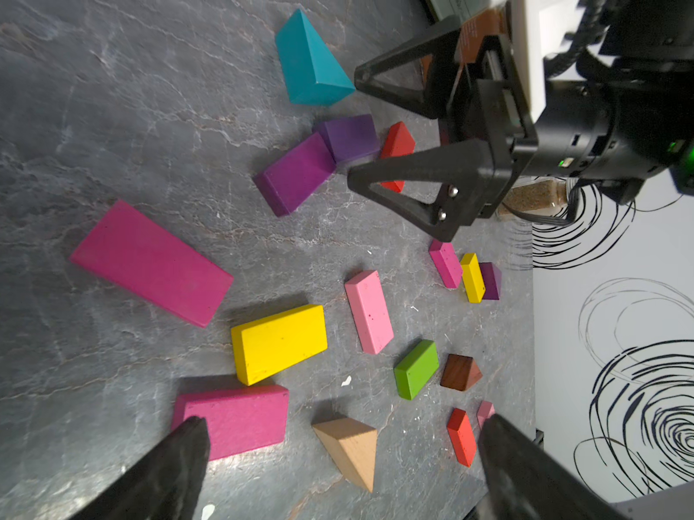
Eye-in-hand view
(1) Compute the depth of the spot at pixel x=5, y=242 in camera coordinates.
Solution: around 10.7 centimeters
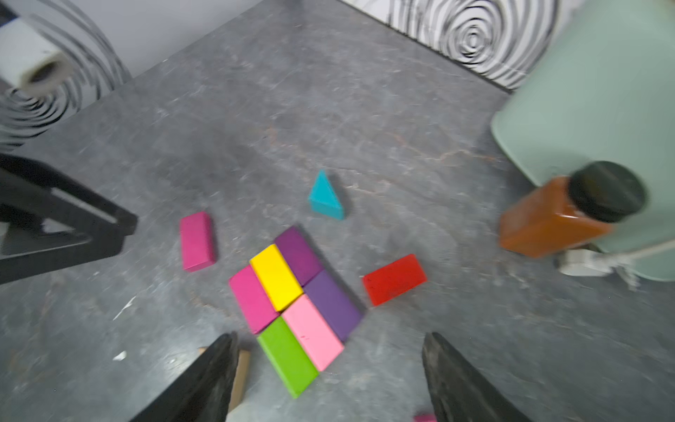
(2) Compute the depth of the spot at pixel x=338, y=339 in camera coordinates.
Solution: around 22.4 centimeters
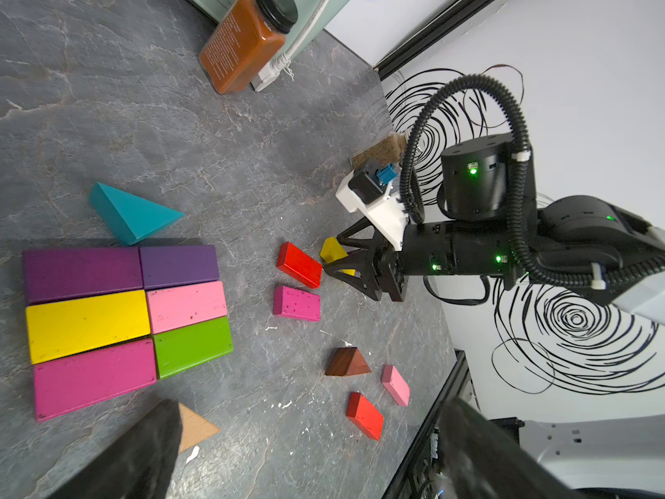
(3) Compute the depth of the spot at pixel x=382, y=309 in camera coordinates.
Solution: around 47.7 centimeters
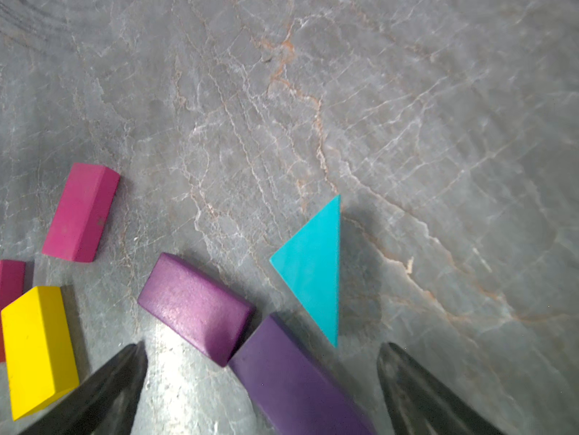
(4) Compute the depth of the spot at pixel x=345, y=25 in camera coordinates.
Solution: around 16.7 centimeters
